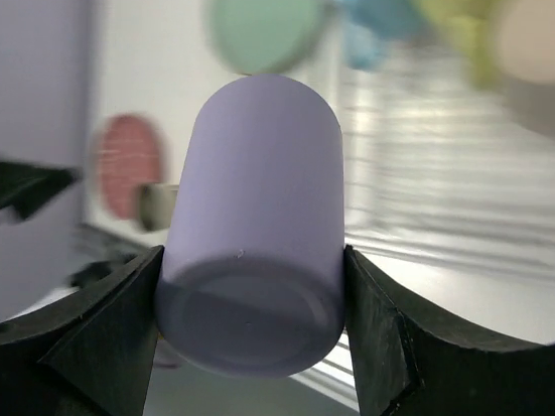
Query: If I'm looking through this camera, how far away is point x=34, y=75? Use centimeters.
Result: Approx. 74.3 centimeters
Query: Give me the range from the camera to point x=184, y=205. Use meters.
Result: Approx. 0.131 meters
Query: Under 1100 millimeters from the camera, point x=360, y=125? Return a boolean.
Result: True
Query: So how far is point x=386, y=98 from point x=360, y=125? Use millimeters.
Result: Approx. 42 millimeters
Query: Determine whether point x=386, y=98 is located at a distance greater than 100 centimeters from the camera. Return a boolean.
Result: False
